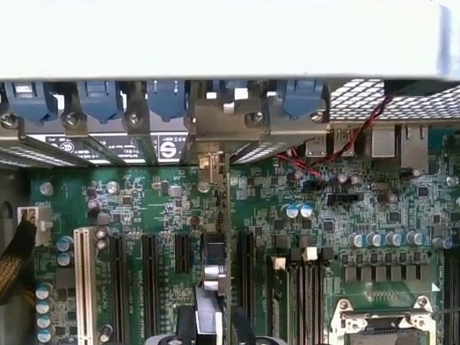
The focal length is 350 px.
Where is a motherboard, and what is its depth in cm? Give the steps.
Pixel: (345, 251)
Edges: (35, 265), (456, 265)
Apparent size = 456 - 35 = 421 px
Actual size ≈ 27.9 cm
Depth = focal length × actual size / apparent size = 350 × 27.9 / 421 = 23.2 cm
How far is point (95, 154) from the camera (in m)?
0.165
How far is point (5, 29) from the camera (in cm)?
6.9
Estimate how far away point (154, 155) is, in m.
0.175
